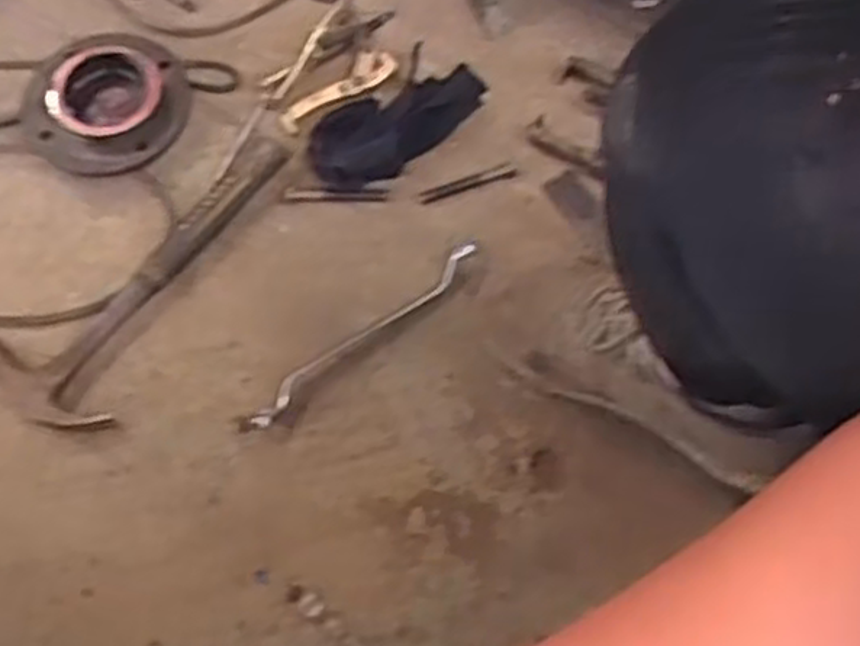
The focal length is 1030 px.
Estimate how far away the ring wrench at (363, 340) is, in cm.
88.4
